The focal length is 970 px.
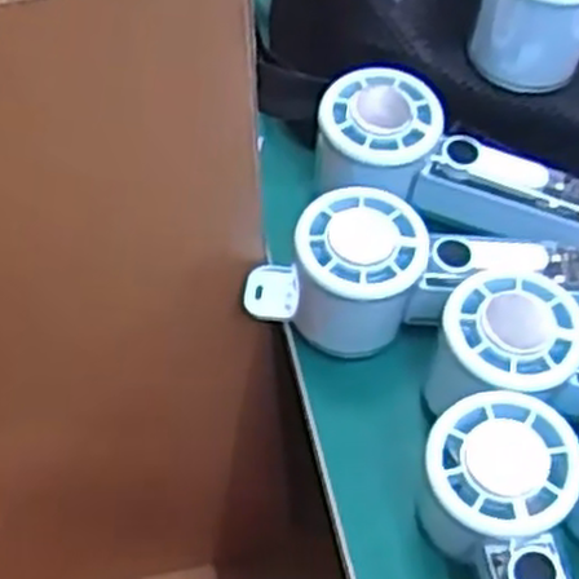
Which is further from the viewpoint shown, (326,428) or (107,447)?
(107,447)

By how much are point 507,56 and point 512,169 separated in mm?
69

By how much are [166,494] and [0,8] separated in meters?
0.338

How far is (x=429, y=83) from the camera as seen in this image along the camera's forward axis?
0.475 meters

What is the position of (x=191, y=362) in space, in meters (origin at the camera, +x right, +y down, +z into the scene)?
(-0.053, 0.040, 0.521)

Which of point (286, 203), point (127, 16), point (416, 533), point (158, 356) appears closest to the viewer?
point (127, 16)

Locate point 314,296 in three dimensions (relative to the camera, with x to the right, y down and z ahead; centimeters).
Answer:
(1.1, 0.4, 44.3)

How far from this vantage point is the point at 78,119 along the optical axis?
37.0 centimetres

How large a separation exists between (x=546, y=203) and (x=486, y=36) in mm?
90

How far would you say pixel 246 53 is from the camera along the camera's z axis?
1.181 feet

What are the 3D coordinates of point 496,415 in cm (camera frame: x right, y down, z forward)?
(8.0, 4.8, 37.0)

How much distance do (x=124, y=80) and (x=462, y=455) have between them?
0.186 m

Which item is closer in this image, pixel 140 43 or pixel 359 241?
pixel 140 43

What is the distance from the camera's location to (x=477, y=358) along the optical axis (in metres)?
0.386

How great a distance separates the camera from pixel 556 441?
36.4 cm

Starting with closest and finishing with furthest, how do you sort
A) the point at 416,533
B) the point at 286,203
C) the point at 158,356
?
the point at 416,533 < the point at 158,356 < the point at 286,203

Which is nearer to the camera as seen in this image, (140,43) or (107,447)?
(140,43)

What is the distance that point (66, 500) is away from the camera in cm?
58.0

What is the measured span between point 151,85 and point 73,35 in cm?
3.2

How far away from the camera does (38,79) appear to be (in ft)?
1.174

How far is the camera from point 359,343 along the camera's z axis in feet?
1.483

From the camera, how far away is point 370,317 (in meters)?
0.446

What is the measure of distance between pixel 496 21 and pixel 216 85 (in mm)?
180
